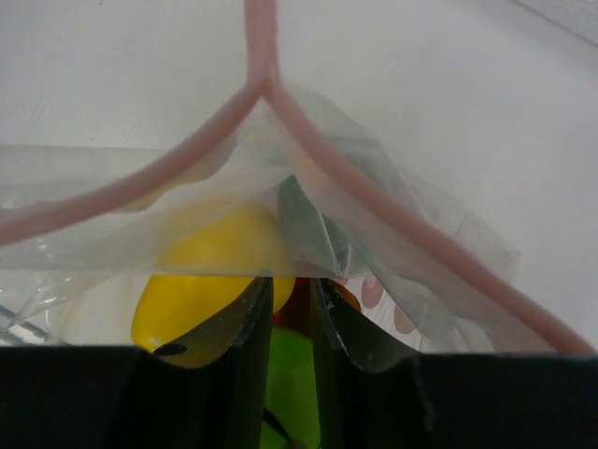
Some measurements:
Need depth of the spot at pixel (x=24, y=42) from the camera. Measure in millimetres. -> 311 mm
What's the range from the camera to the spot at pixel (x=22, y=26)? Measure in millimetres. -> 310 mm
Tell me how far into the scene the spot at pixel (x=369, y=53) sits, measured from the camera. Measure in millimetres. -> 311 mm
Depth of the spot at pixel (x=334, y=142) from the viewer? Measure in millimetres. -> 311 mm
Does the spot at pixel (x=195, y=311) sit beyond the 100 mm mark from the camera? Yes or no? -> yes
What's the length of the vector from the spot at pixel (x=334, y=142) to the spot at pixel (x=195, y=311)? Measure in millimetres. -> 185 mm
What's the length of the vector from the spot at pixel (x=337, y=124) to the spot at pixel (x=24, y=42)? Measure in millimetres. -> 277 mm
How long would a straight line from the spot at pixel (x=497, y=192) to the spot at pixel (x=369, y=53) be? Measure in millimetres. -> 162 mm
